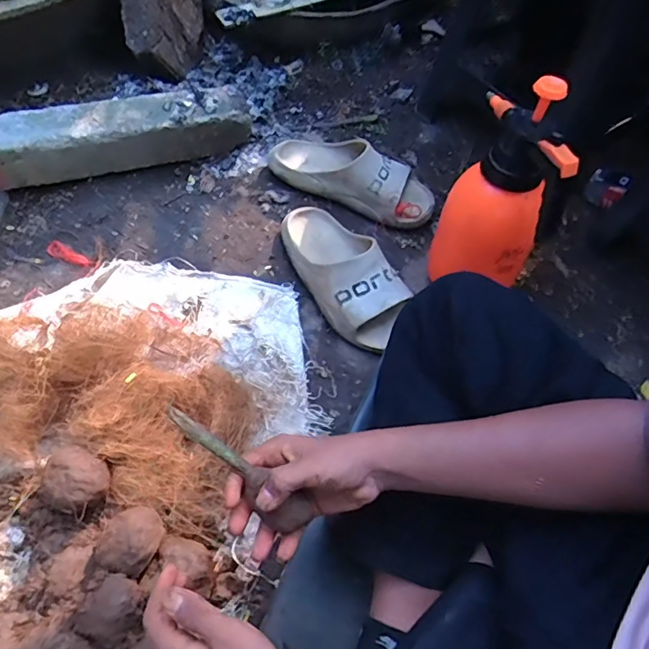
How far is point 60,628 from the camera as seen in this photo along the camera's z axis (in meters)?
0.520

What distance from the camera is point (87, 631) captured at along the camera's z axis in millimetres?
519

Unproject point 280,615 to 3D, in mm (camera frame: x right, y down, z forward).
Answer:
(-47, 303, 554)

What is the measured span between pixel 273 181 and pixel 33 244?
0.388 metres

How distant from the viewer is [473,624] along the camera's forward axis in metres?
0.469

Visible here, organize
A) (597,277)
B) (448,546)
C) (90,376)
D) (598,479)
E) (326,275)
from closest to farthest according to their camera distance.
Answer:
(598,479) < (448,546) < (90,376) < (326,275) < (597,277)

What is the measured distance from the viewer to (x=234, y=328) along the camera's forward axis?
729 mm

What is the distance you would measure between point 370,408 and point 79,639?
385mm

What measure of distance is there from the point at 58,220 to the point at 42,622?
56.0 centimetres

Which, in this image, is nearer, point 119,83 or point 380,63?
point 119,83

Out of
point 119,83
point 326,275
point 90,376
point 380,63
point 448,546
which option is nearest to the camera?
point 448,546

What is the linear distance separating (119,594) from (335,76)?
95.4 centimetres

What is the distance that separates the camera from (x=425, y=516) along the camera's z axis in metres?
0.543

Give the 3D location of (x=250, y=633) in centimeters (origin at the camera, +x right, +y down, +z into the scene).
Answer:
(-5.5, 22.5, 38.7)

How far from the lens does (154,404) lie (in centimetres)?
59.9

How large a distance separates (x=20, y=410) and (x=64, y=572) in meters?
0.182

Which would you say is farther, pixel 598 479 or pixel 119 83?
pixel 119 83

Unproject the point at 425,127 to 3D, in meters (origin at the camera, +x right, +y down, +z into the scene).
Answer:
(0.192, -0.374, 1.000)

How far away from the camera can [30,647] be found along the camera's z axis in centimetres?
50.7

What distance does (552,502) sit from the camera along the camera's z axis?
0.437 metres

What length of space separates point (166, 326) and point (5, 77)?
24.59 inches

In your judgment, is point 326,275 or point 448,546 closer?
point 448,546

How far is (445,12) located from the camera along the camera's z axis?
1.119 metres
